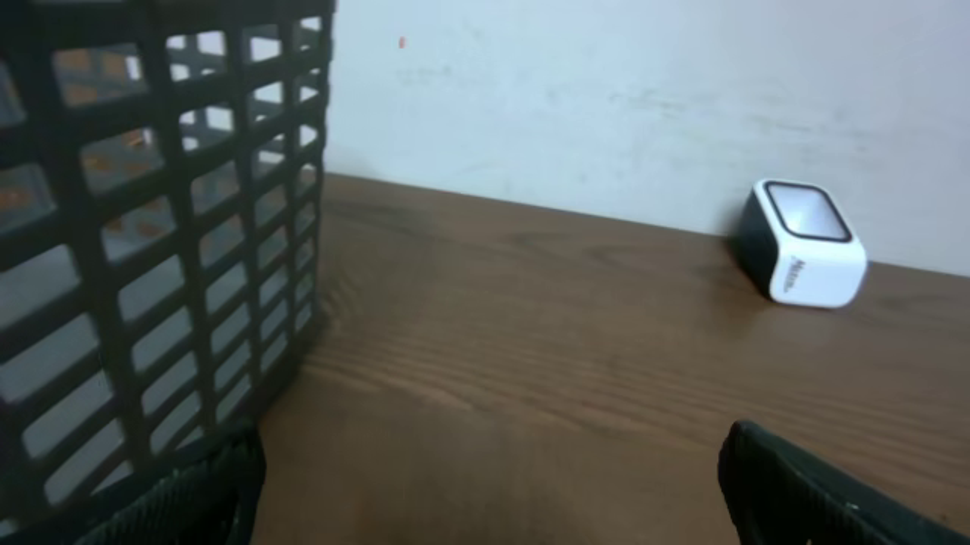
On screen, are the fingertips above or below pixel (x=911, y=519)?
above
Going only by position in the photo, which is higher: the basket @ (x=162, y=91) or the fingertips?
the basket @ (x=162, y=91)
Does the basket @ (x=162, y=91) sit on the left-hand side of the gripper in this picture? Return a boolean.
true
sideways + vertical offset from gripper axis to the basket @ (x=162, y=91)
left 3.8in / up 2.2in
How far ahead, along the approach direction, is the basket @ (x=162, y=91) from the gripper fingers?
3.3in
